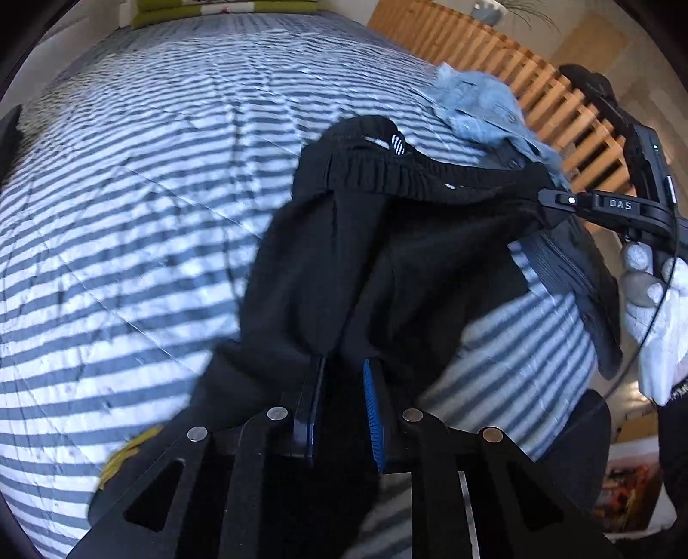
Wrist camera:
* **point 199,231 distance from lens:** 198 millimeters.
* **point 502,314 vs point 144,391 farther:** Point 502,314.
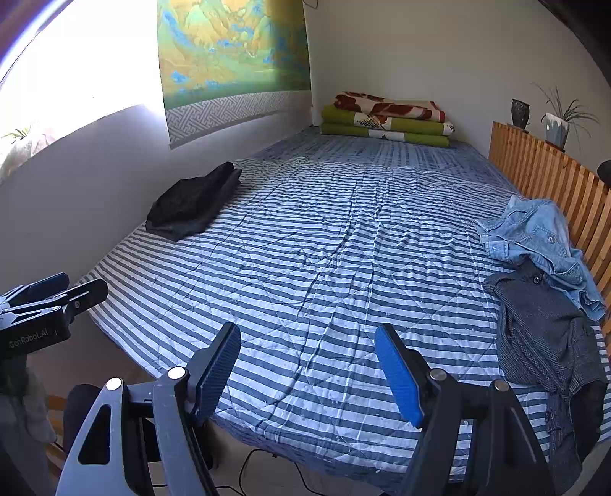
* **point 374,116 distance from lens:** 1253 millimeters.
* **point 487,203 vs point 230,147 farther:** Point 230,147.
